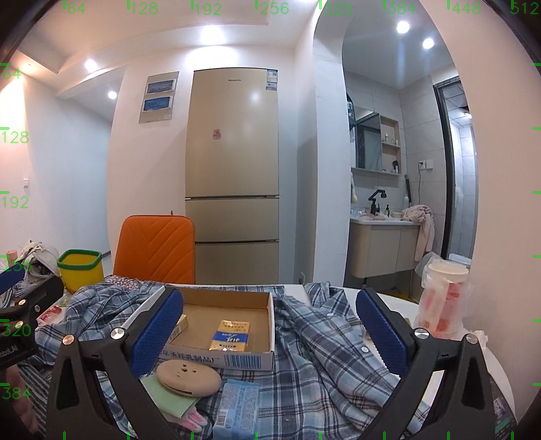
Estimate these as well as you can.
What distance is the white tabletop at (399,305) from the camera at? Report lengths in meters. Approx. 0.40 m
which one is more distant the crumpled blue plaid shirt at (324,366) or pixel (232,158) Pixel (232,158)
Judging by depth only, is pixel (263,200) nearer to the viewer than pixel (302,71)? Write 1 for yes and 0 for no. 1
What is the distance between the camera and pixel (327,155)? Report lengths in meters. Approx. 1.21 m
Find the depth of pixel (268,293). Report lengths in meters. Approx. 0.41 m
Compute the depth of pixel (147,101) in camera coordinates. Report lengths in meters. Approx. 1.34 m
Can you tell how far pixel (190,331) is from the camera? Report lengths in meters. Approx. 0.32 m
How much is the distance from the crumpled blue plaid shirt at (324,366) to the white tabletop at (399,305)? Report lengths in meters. Approx. 0.29 m
